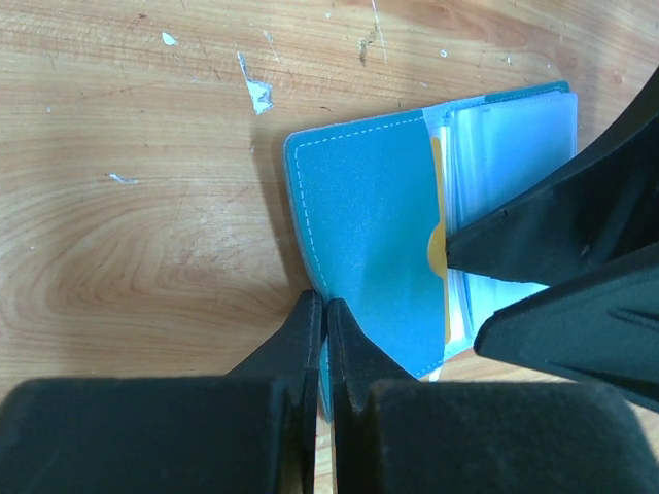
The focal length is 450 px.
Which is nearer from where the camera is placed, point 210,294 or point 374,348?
point 374,348

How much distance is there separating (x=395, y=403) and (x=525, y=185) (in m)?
0.180

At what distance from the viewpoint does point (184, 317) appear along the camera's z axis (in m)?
0.130

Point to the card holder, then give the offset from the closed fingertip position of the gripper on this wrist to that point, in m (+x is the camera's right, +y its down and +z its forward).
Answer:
(370, 237), offset (0.014, -0.023, 0.002)

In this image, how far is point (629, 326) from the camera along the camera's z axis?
11.9 cm

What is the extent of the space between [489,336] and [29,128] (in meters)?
0.130

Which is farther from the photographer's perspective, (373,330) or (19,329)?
(373,330)

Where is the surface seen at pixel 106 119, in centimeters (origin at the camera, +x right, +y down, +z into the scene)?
(-5.7, -3.3, 11.4)

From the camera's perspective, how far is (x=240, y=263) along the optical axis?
0.452ft

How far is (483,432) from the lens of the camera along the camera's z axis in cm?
3.3

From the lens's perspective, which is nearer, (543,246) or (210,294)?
(210,294)

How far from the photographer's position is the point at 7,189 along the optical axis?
0.343 ft

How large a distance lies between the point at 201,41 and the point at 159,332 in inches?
3.28

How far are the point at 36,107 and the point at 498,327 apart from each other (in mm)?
131

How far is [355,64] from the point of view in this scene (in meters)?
0.152

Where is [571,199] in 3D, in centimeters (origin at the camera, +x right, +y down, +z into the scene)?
(9.1, -1.8, 16.6)

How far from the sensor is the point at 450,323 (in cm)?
18.3

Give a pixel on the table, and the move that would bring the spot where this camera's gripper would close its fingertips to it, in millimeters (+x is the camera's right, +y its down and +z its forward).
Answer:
(40, 206), offset (-70, -30, -41)

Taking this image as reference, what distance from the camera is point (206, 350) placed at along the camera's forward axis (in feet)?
0.442
